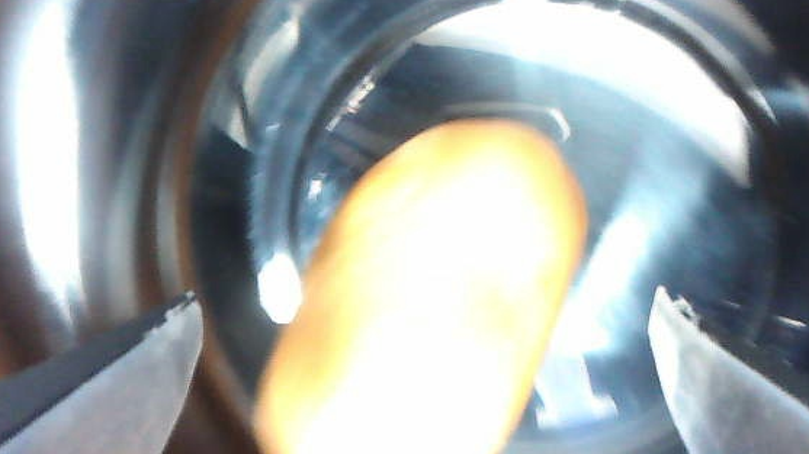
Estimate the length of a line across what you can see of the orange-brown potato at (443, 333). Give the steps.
Real size ≈ 4.9 cm
Opposite edges: (304, 276), (537, 372)
Size in pixels = √((537 − 304)² + (372 − 276)²) = 252 px
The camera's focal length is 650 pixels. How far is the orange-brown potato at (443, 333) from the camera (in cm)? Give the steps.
Distance from the camera = focal length × real size ÷ size in pixels = 650 × 4.9 ÷ 252 = 12.6 cm
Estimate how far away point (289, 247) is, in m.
0.195
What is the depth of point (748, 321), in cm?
19.1
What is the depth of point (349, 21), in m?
0.184
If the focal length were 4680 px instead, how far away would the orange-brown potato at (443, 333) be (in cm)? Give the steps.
Distance from the camera = focal length × real size ÷ size in pixels = 4680 × 4.9 ÷ 252 = 91.0 cm
